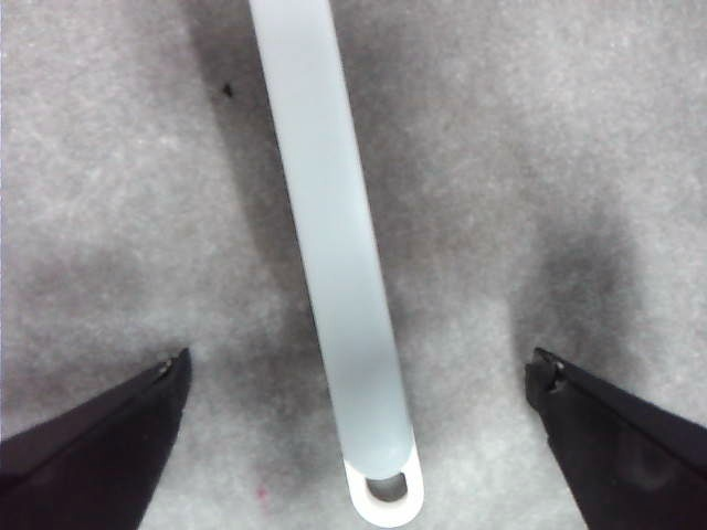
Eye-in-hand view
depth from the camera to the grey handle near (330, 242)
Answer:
~0.123 m
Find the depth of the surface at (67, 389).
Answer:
~0.131 m
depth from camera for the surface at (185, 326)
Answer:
~0.135 m
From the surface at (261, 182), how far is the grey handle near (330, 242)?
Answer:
~0.032 m
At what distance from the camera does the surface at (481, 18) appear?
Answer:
~0.148 m
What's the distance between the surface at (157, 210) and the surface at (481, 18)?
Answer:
~0.108 m
